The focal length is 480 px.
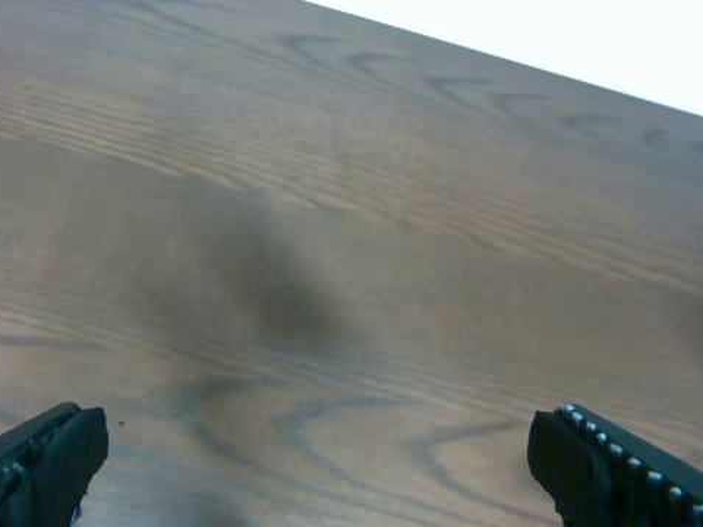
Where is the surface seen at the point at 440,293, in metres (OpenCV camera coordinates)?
(0.086, 0.029, 0.473)

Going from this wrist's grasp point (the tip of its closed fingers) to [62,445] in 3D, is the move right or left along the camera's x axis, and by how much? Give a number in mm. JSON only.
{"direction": "left", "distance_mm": 46}

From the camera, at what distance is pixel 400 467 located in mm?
381

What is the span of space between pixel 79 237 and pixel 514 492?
0.42 meters

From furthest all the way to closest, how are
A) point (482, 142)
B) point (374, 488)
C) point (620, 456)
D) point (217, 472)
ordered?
point (482, 142), point (374, 488), point (217, 472), point (620, 456)

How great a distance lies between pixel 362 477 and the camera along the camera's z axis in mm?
369

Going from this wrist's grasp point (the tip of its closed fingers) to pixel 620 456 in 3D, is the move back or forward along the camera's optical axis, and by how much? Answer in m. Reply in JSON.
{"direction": "back", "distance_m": 0.018}

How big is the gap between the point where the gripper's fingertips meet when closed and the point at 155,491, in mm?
293

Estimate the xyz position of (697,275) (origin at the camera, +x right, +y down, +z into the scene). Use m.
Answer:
(0.411, 0.015, 0.589)

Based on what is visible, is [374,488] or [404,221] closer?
[374,488]

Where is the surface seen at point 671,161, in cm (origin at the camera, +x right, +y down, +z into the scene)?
(44.7, -14.3, 69.1)

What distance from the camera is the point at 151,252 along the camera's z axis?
1.342 ft

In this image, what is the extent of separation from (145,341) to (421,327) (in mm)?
242

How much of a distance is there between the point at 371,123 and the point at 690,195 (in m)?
0.45

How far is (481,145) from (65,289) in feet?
1.58

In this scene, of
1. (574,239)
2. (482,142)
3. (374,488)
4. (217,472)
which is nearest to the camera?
(217,472)

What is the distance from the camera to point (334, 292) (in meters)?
0.44

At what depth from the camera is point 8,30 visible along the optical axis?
485 millimetres

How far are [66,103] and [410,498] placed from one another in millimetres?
488

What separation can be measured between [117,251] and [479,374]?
0.34m

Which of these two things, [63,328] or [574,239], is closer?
[63,328]

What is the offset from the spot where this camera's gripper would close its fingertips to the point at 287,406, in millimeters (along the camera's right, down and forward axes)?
(-44, 81, 284)

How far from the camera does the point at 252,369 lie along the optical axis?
1.263ft

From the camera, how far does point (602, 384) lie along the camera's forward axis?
473 millimetres

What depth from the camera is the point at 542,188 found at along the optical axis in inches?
23.22

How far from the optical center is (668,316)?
54.1 centimetres
